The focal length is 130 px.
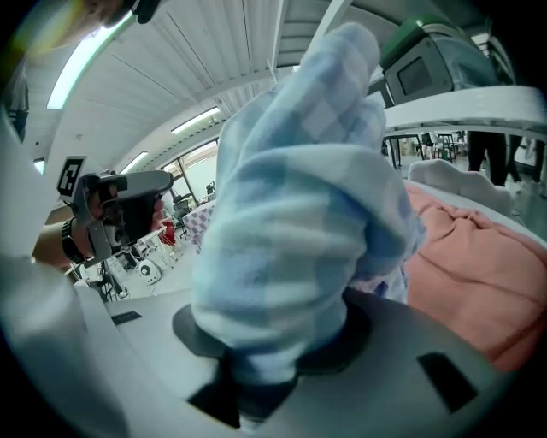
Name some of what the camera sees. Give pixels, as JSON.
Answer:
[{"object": "cloth", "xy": [291, 213]}]

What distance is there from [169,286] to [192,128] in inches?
157.54

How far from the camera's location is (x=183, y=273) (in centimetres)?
157.8

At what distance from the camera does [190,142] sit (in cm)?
346.7

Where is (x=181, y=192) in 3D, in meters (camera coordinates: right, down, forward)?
(-3.430, -0.872, 4.165)

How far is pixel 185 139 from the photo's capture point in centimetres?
340.3

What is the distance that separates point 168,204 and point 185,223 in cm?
366.8

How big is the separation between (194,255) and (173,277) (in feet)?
1.739

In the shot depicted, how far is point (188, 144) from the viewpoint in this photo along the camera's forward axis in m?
3.479

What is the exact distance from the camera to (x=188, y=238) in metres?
2.808

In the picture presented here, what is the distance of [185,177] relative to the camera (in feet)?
13.094

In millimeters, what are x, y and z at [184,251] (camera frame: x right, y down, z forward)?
(-1793, 717, 2229)

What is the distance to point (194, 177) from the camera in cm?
403.1

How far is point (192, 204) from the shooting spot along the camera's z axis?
4392mm
